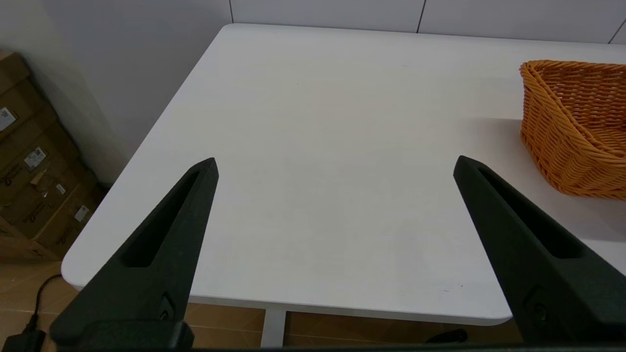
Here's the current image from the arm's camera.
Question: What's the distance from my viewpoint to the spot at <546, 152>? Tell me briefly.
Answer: Somewhere near 14.6 inches.

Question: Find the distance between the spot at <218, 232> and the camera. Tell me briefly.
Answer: Around 12.3 inches.

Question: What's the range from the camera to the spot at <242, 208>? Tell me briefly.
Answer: Looks like 13.2 inches.

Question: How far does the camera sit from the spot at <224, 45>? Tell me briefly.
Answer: Close to 23.4 inches.

